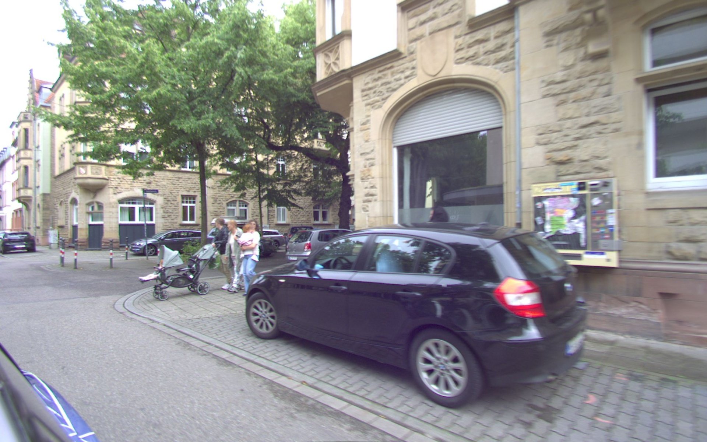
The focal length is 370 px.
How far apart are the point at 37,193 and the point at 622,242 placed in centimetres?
4426

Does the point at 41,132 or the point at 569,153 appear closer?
the point at 569,153

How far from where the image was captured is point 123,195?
2395 cm

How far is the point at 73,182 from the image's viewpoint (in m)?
24.4

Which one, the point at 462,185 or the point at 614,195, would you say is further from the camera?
the point at 462,185

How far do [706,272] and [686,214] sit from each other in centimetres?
63

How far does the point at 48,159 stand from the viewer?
32.9 meters

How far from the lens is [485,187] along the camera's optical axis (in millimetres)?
11442

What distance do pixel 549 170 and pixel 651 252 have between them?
1.47 meters

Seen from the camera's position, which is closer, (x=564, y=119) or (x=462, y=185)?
(x=564, y=119)

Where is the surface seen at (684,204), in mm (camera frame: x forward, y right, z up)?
(4049, 3713, 162)

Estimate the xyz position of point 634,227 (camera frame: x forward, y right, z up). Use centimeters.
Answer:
(434, 339, -8)

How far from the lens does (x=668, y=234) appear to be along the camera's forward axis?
13.6 feet

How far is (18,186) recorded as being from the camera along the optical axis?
4328 centimetres

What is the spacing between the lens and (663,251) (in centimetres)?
417

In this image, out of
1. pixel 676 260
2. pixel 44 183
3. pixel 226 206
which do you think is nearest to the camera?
pixel 676 260

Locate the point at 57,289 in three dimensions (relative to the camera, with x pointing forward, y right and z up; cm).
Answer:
(931, -735, -172)

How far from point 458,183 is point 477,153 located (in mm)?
1228

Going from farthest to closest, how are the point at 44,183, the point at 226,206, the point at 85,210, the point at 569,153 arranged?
the point at 44,183
the point at 226,206
the point at 85,210
the point at 569,153

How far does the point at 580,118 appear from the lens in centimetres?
476

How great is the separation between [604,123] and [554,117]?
0.58m

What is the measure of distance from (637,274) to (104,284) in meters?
11.7

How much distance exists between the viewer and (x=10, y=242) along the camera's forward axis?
23726mm
